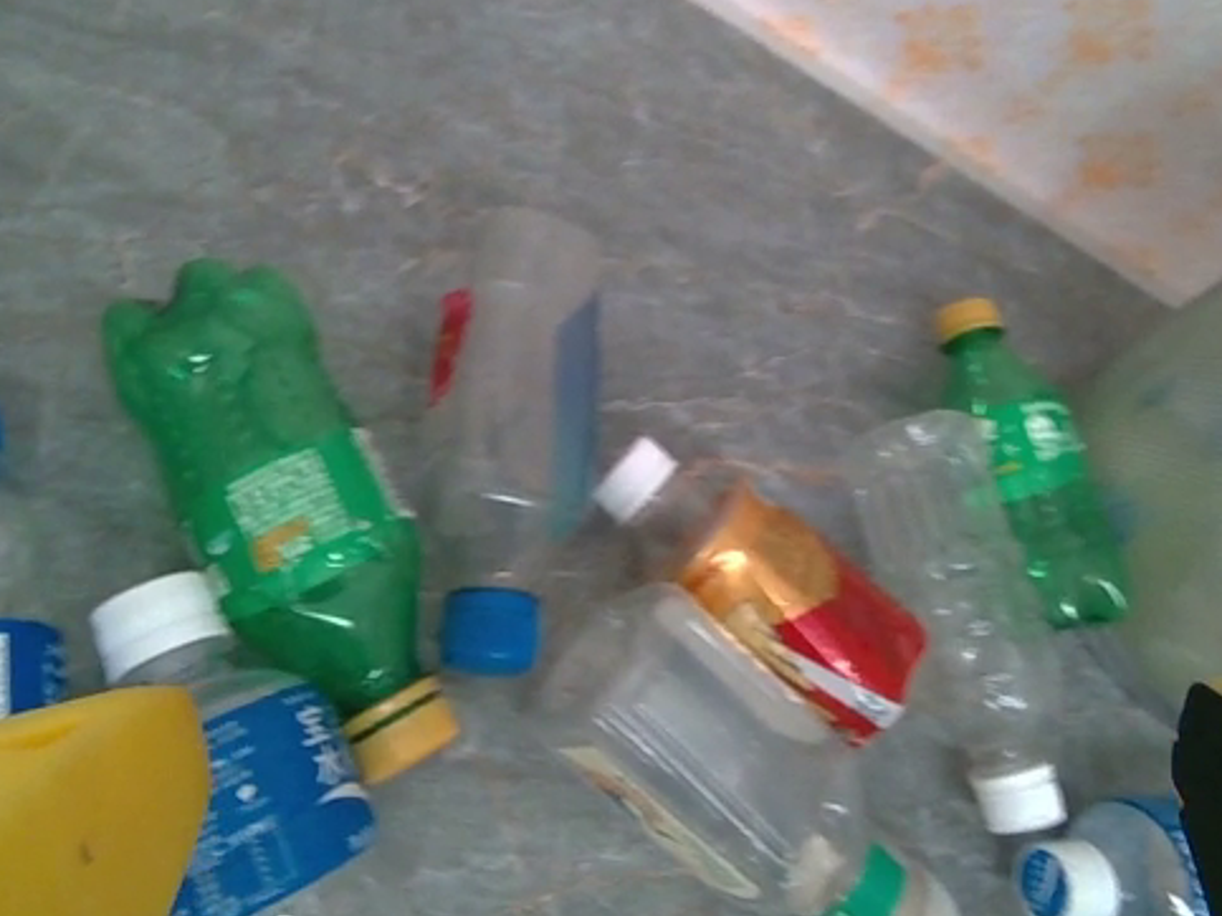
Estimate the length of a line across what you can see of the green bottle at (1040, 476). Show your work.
Actual size ≈ 16.1 cm
Edge pixels: (956, 301), (1109, 620)
Apparent size = √((1109 − 956)² + (620 − 301)²) = 354 px
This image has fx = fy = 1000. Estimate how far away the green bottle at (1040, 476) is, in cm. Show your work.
Depth = focal length × actual size ÷ apparent size = 1000 × 16.1 ÷ 354 = 45.5 cm
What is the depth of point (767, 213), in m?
0.507
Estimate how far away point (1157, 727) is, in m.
0.478
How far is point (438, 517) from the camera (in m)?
0.320
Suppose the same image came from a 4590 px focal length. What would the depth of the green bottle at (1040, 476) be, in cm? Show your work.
Depth = focal length × actual size ÷ apparent size = 4590 × 16.1 ÷ 354 = 208.8 cm
